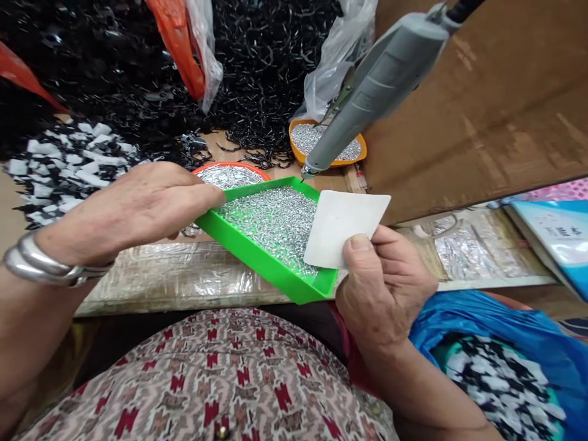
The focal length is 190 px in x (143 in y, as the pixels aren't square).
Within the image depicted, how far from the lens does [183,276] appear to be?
0.861 feet

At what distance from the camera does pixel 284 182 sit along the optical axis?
0.34 metres

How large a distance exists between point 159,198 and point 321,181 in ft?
1.14

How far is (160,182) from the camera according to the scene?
0.352ft

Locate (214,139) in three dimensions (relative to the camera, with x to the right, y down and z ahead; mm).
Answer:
(-167, -228, 378)

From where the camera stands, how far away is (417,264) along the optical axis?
161 mm

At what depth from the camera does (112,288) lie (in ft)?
0.76

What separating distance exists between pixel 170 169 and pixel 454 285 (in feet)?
1.65

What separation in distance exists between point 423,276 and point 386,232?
0.154 feet

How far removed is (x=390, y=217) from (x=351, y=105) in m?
0.25

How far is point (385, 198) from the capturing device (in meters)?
0.16

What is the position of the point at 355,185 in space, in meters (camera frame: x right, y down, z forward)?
(0.120, -0.095, 0.410)

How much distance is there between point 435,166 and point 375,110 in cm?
17.2

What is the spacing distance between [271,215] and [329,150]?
0.12 meters

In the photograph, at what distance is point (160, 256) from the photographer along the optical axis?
264mm

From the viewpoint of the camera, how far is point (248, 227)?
0.20m

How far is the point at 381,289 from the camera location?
15.1 cm

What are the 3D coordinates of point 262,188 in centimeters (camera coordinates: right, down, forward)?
(-4.7, -6.3, 28.0)
